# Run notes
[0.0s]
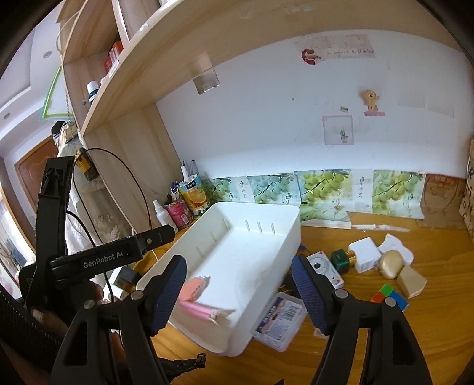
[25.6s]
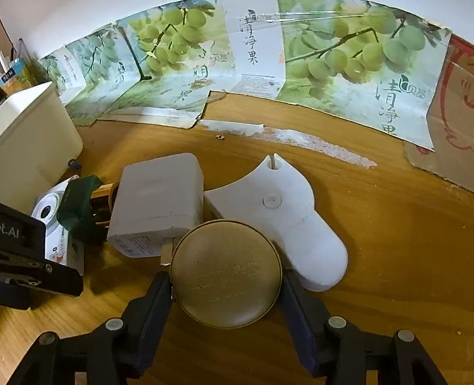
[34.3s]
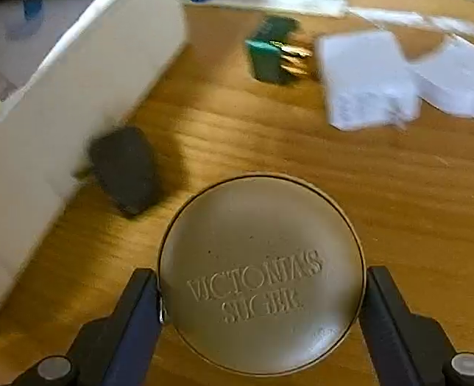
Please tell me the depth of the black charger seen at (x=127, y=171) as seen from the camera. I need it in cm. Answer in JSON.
{"value_cm": 26.1}

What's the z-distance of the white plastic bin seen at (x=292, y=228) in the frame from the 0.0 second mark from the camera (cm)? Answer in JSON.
{"value_cm": 32.3}

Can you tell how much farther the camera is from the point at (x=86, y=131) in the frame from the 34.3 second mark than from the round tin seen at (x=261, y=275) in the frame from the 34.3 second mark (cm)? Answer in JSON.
{"value_cm": 17.3}

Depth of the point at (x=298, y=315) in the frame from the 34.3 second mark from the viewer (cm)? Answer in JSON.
{"value_cm": 10.6}

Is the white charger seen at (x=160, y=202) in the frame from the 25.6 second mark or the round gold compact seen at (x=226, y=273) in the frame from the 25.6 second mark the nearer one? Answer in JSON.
{"value": "round gold compact"}

